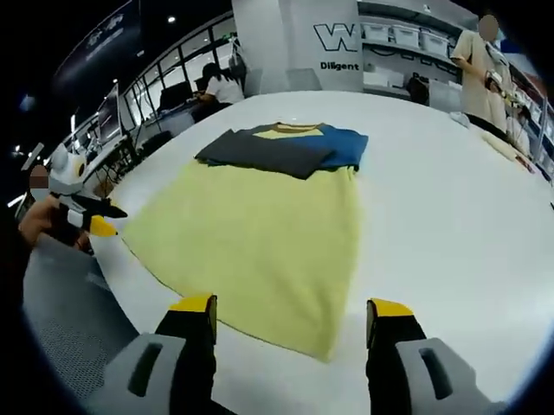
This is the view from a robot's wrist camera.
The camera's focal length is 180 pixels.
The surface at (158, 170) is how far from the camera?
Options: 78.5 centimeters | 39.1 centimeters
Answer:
39.1 centimeters
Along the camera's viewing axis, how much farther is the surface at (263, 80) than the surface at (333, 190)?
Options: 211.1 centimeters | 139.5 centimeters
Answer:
139.5 centimeters
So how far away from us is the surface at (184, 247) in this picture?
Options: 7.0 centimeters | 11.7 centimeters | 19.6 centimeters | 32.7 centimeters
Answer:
19.6 centimeters
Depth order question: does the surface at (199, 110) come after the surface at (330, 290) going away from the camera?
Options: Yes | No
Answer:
Yes
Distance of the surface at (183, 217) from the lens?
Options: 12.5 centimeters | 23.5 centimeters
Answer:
23.5 centimeters
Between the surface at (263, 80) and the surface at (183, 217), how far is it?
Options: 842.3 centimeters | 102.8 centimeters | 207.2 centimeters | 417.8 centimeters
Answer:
207.2 centimeters
